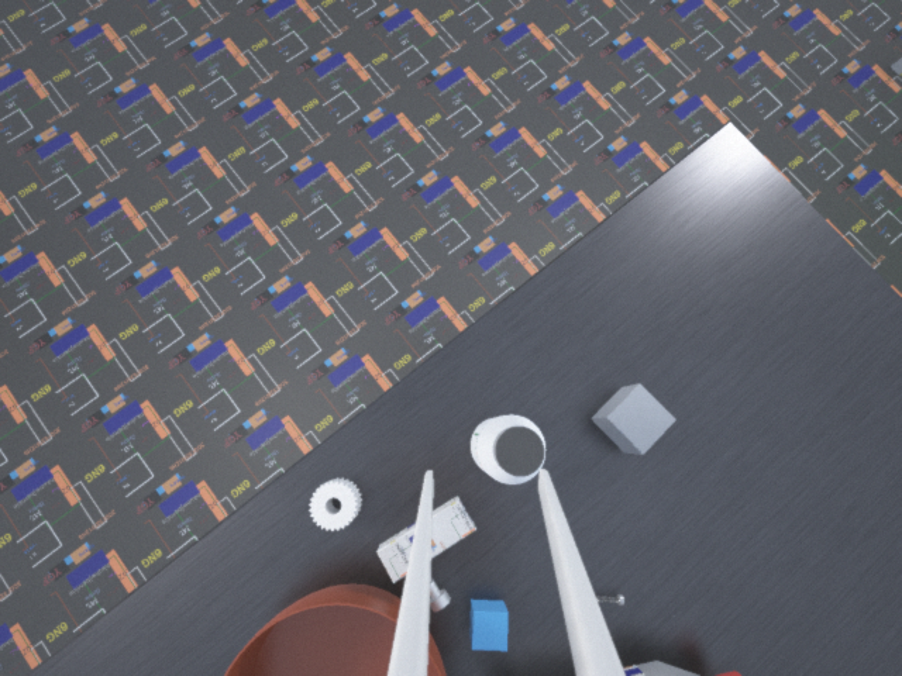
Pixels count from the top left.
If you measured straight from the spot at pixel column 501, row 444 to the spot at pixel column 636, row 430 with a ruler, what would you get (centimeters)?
12.4
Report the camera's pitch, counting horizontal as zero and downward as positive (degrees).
79
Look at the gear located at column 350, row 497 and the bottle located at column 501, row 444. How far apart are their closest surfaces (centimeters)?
9.1
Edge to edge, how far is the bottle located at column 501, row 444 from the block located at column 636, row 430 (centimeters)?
5.6
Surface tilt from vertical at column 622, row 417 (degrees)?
89
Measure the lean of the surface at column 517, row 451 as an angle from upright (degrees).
90
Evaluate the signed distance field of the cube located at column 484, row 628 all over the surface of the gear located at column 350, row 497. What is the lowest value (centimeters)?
10.6
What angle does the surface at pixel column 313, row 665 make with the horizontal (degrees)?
0
